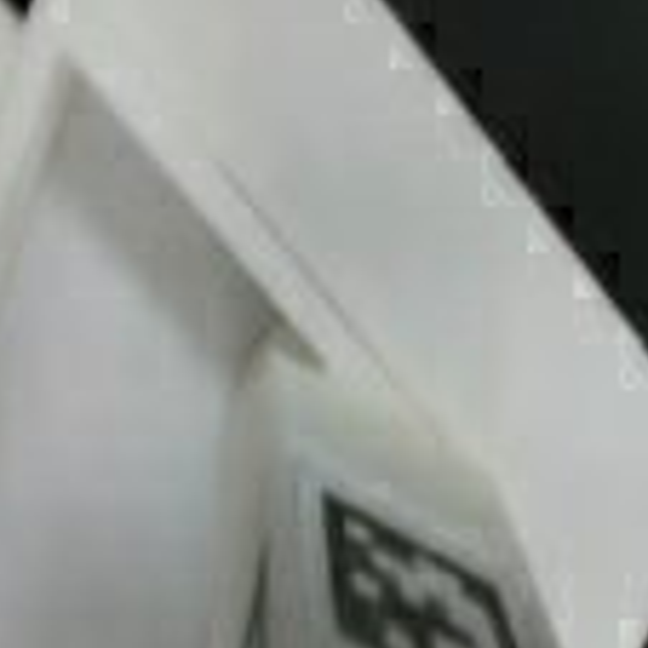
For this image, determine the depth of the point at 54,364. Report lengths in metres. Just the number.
0.141

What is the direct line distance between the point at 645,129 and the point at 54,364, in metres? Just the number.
0.095

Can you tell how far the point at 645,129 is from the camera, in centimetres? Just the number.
14.5

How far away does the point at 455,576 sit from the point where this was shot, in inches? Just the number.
3.7

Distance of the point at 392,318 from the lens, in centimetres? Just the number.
11.8

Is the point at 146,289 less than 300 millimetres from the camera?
yes

